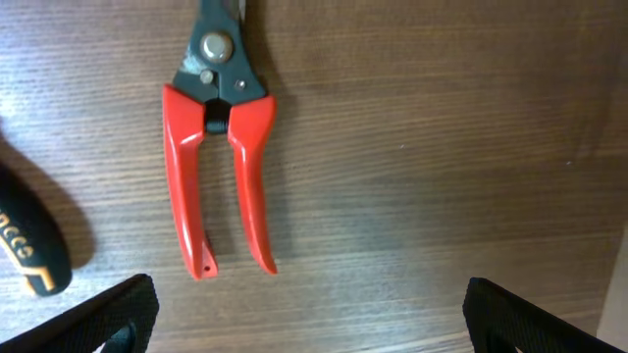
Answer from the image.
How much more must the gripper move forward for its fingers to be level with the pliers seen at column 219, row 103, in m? Still 0.075 m.
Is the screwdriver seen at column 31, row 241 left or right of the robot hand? My answer: left.
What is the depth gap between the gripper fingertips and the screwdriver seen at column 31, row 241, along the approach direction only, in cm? 4.7 cm along the approach axis.
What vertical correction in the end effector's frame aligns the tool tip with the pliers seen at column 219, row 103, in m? It's 0.040 m up.
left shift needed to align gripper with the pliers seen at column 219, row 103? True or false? True.
